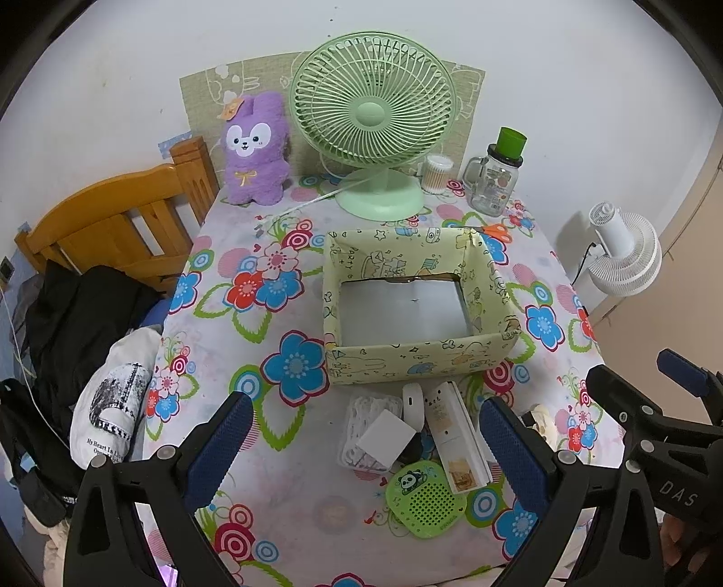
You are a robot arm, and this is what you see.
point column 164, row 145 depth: 40.6 cm.
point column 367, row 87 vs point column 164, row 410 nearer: Point column 367, row 87.
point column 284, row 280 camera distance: 39.5 cm.
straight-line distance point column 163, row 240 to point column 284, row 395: 61.5 cm.
